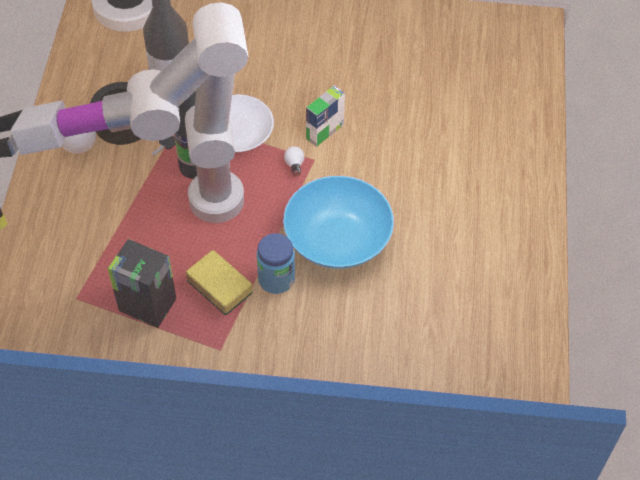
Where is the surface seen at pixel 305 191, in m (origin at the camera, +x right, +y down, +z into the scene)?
(-0.025, -0.083, 2.023)

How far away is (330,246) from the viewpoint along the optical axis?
200.9 centimetres

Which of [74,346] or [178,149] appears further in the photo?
[178,149]

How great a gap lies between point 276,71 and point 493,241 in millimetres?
536

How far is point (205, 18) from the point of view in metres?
1.713

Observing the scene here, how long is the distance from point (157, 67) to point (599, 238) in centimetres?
145.4

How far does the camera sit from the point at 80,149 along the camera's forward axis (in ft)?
6.835

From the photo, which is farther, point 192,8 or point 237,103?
point 192,8

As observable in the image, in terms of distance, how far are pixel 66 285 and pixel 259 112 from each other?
476 millimetres

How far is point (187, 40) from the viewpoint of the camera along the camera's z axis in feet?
6.714

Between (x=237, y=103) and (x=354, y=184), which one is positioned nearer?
(x=354, y=184)

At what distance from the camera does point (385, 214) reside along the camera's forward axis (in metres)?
2.006

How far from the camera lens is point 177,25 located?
2.007 meters

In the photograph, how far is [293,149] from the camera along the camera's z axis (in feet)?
6.833

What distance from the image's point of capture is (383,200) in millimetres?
2007

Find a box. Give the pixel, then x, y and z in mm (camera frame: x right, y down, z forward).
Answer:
(142, 283), at (-271, 66, 1815)

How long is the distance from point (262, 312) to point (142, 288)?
0.216 m

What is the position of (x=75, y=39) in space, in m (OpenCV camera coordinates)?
(-0.467, -0.383, 2.270)
